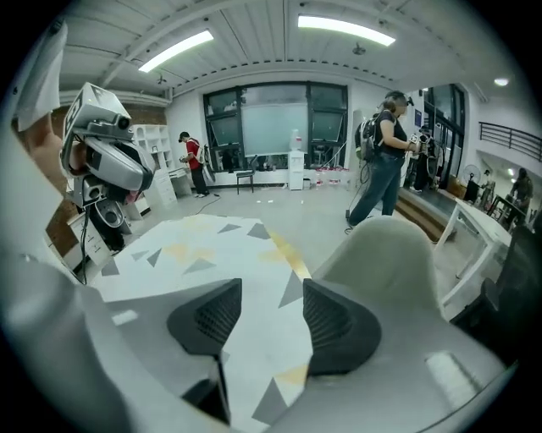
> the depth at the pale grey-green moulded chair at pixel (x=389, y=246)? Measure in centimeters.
27.2 cm
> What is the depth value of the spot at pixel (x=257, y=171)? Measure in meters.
3.061 m
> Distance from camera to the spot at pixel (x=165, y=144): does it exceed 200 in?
no
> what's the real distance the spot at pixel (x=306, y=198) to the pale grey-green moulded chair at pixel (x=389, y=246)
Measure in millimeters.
2264 mm
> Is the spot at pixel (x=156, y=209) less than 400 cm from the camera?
yes
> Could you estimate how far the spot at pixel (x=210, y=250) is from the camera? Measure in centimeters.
30.2 cm
